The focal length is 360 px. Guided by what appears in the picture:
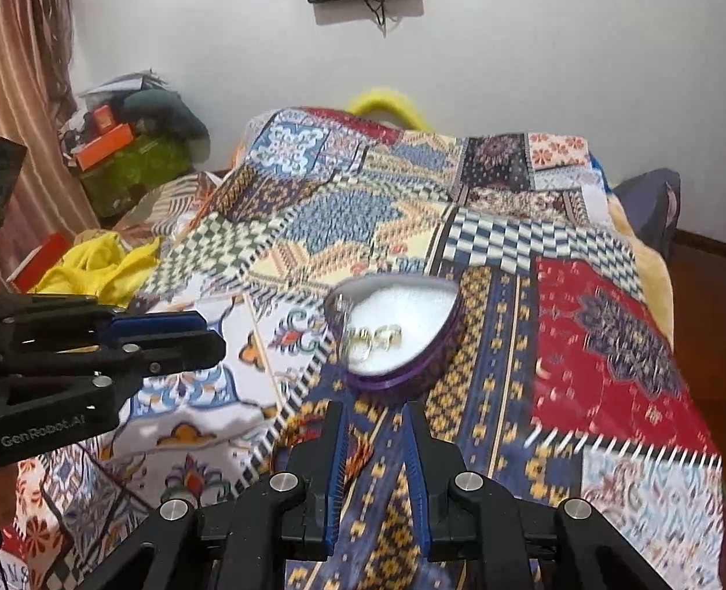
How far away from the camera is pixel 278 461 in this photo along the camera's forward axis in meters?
0.20

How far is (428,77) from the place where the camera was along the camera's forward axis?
1.17 m

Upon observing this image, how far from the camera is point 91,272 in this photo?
1.836ft

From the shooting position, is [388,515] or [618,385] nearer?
[388,515]

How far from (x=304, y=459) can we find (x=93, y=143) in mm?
1716

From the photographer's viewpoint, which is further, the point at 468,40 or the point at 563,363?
the point at 468,40

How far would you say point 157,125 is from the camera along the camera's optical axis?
1.37m

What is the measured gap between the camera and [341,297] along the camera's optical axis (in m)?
0.28

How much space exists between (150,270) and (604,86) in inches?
60.26

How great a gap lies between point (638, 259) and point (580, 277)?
0.18 metres

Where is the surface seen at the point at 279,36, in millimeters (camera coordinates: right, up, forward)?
(-344, 1082, 1174)

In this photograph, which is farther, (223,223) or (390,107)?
(390,107)

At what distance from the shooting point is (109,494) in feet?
0.53

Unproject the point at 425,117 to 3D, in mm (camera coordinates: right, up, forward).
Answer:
(243, 712, 1292)

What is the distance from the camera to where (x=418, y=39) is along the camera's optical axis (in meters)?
1.07

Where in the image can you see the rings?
(372, 341)

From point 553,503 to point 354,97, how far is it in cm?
148.9

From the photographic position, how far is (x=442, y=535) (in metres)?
0.06
